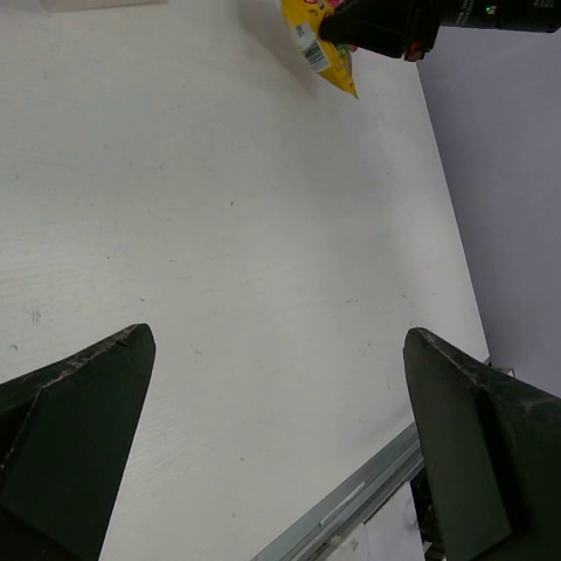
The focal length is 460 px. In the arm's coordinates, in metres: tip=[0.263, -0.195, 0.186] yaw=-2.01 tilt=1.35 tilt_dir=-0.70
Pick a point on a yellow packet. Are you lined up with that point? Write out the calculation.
Yellow packet: pixel (329, 59)
Where the gripper would land if lowered straight down: (56, 383)
Offset right in the image ≈ 0.172 m
Offset up in the image ≈ 0.323 m
Image right, in the arm's axes = (cos(yaw), sin(yaw)) = (cos(-2.01), sin(-2.01)) = (-0.425, -0.905)
Image up, in the arm's axes = (-sin(yaw), cos(yaw)) = (0.905, -0.425)
Move = offset right × image right + offset up × image up = 0.172 × (-0.425, -0.905) + 0.323 × (0.905, -0.425) = (0.219, -0.293) m
Target = tip + move = (0.263, -0.195) + (0.219, -0.293) = (0.482, -0.488) m
Length of the move = √(0.219² + (-0.293)²) = 0.366 m
Lined up (within 0.02 m)? 0.366 ≥ 0.02, so no
